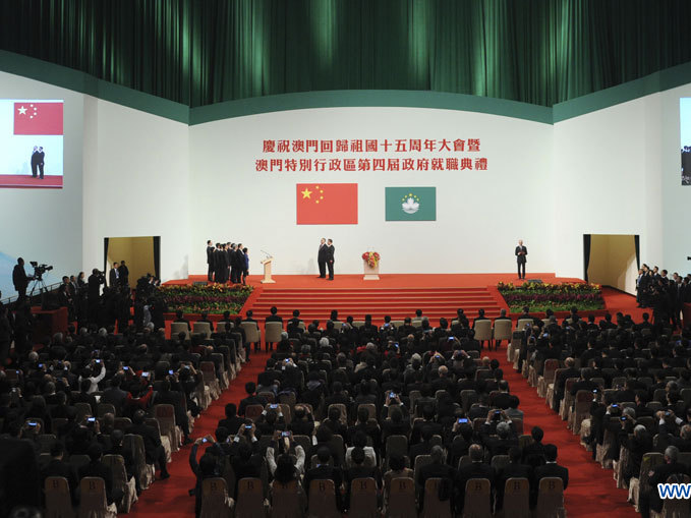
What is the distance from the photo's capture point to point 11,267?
58.6ft

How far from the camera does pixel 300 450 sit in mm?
7670

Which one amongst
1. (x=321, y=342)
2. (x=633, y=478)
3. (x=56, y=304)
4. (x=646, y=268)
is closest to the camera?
(x=633, y=478)

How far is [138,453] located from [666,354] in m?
7.58

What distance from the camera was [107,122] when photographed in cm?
2020

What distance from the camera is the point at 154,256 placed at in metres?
23.1

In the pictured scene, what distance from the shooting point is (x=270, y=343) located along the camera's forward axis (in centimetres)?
1584

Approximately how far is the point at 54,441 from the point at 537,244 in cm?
1894

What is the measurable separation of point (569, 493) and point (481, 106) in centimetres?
1715

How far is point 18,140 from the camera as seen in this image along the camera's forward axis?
59.6 feet

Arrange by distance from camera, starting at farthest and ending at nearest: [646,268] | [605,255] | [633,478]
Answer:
[605,255] → [646,268] → [633,478]

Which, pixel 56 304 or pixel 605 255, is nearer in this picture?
pixel 56 304

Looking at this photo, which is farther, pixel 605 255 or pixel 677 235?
pixel 605 255

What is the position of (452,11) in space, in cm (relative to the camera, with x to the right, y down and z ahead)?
(366, -846, 2692)

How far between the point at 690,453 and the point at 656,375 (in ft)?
10.1

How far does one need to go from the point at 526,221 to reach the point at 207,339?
1362 cm

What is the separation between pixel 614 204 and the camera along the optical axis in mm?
21289

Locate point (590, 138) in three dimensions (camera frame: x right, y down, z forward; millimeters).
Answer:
(6983, -3419, 22326)

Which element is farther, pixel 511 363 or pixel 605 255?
pixel 605 255

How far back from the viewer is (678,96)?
748 inches

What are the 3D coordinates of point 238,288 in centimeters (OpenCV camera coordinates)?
(-271, 75, 2009)

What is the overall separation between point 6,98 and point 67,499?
530 inches

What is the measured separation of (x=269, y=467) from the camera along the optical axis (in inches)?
299
